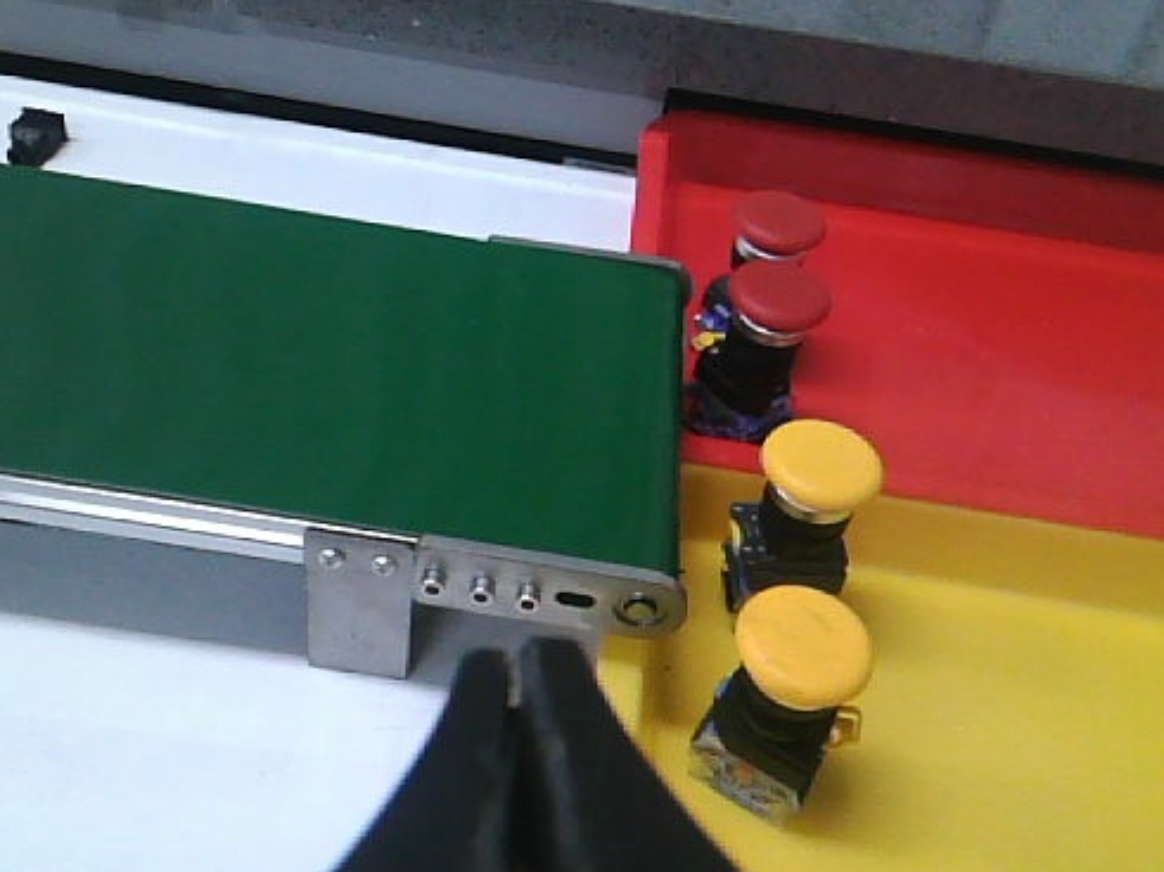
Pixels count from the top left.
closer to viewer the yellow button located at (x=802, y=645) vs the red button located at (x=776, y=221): yellow button
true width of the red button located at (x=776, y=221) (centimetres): 3.5
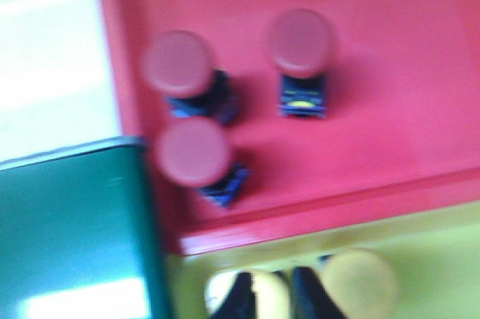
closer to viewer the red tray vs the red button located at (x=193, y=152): red button
